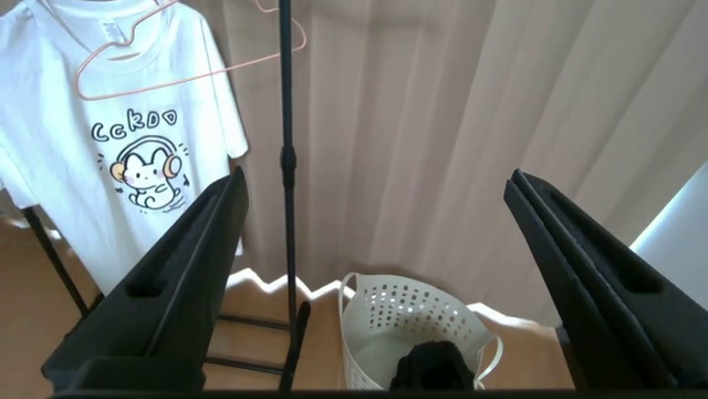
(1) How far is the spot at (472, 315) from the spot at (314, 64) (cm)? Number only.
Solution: 86
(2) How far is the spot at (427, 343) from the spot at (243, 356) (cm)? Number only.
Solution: 67
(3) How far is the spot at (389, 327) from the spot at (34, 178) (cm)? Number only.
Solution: 113
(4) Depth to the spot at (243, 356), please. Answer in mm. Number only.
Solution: 1272
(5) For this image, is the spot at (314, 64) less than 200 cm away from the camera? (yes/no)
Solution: Yes.
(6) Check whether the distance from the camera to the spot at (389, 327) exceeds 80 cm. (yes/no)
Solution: Yes.
